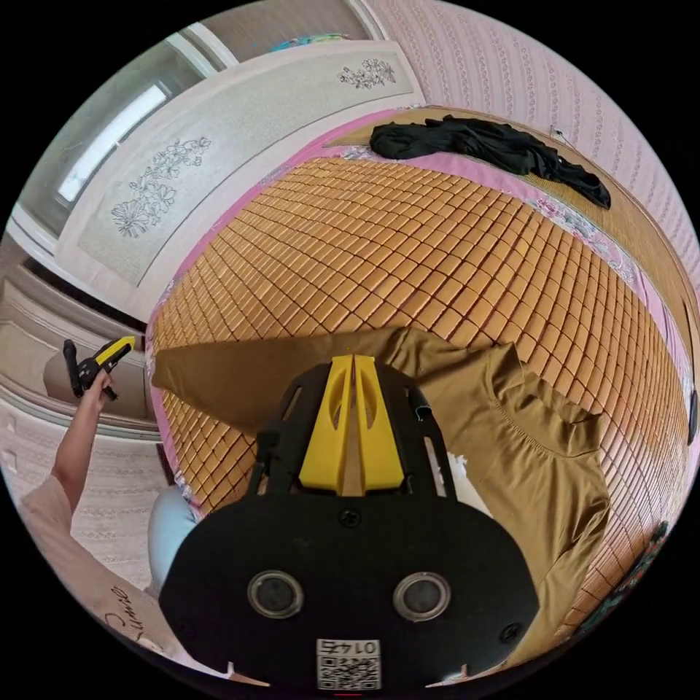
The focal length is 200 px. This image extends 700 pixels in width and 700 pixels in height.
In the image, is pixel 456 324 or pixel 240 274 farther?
pixel 240 274

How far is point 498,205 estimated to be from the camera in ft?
1.06

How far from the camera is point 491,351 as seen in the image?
24.7 centimetres

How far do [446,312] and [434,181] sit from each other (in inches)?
16.32

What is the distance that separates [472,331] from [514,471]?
0.21m

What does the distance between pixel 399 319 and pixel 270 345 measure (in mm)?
243

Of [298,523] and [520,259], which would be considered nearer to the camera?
[298,523]

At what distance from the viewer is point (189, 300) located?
574 millimetres

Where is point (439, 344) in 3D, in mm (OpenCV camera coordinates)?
(130, -18, 283)

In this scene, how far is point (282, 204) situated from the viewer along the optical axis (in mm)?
573

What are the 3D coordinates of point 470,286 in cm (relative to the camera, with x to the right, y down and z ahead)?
(20.0, -11.6, 29.6)

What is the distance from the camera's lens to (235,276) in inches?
20.06

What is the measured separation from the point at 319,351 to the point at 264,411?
0.479 feet

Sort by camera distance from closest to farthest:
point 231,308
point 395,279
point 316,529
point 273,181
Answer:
point 316,529, point 395,279, point 231,308, point 273,181

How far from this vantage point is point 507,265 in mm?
287

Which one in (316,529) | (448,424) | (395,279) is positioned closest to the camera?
(316,529)

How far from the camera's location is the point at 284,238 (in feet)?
1.60

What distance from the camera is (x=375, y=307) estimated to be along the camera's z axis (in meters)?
0.34

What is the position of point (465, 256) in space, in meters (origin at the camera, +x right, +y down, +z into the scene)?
(0.211, -0.184, 0.315)

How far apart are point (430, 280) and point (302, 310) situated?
0.24m

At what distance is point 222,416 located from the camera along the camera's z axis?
0.36m

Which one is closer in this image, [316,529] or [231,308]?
[316,529]

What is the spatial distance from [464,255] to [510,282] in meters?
0.10
